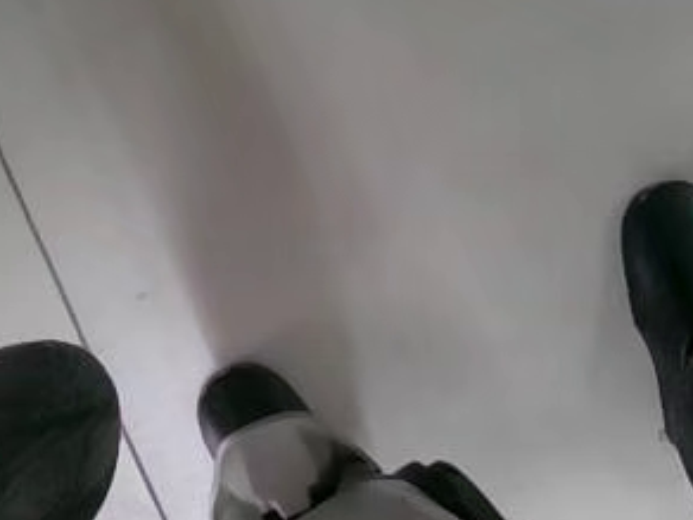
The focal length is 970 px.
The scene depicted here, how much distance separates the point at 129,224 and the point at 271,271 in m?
0.09

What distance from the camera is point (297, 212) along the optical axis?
0.61 meters

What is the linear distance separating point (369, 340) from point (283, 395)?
0.227ft

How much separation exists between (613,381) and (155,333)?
0.991 feet

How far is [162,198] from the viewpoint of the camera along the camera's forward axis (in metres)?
0.60

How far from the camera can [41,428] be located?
0.08 metres

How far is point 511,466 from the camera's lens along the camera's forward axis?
2.060ft

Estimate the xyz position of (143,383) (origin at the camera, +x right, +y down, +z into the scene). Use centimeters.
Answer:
(-12.7, 7.8, 59.6)

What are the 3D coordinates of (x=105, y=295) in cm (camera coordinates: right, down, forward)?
(-15.1, 2.3, 59.6)

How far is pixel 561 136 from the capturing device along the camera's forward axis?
2.103ft

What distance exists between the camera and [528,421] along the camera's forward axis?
63.0 cm

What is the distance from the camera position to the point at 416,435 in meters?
0.62

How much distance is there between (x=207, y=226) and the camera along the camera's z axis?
0.61m

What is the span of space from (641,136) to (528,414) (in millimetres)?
198

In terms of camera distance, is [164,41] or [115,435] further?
[164,41]

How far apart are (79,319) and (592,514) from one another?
14.11 inches

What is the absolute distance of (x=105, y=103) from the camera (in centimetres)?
60.1

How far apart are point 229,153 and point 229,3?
93 mm

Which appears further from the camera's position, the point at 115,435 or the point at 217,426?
the point at 217,426

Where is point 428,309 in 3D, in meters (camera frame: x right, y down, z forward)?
(0.053, 0.033, 0.625)
